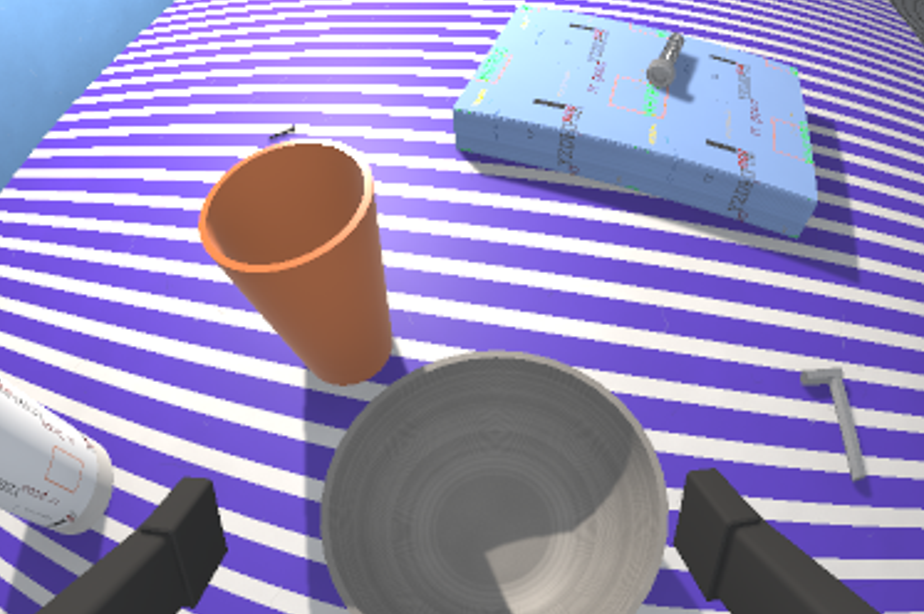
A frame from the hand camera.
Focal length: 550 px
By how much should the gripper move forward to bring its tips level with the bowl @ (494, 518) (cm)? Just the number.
10.3
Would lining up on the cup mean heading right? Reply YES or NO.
NO.
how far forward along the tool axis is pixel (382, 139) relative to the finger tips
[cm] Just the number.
28.5
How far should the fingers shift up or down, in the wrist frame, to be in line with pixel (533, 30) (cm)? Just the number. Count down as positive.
-19.2
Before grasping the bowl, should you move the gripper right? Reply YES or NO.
YES.
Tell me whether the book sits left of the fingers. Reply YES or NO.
NO.
